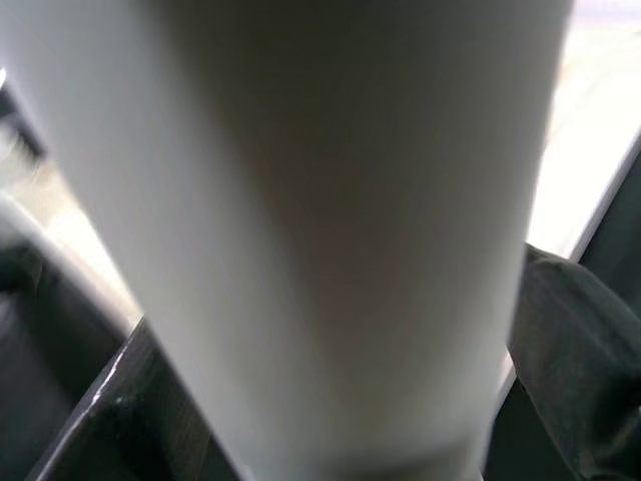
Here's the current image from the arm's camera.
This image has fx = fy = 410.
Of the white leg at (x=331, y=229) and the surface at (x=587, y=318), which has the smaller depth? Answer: the white leg at (x=331, y=229)
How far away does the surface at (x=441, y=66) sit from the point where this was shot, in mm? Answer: 35 mm
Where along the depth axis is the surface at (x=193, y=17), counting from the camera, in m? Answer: 0.03 m
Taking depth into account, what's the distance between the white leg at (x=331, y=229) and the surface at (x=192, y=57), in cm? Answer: 2 cm
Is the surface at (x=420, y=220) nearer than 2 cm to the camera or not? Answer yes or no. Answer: no
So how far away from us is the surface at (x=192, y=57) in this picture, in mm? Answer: 30 mm
